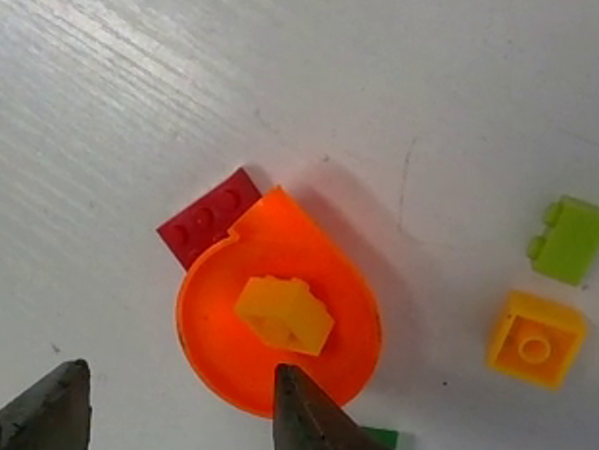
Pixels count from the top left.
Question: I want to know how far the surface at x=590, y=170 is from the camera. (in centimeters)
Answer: About 16.5 centimeters.

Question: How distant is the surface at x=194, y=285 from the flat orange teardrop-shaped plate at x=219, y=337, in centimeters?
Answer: About 1.5 centimeters.

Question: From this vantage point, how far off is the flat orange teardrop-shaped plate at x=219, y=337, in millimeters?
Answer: About 178 millimeters.

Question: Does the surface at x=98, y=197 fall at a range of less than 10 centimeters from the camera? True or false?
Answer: False.

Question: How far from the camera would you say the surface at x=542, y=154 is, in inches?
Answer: About 6.5 inches.

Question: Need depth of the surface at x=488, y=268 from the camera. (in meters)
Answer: About 0.176 meters.

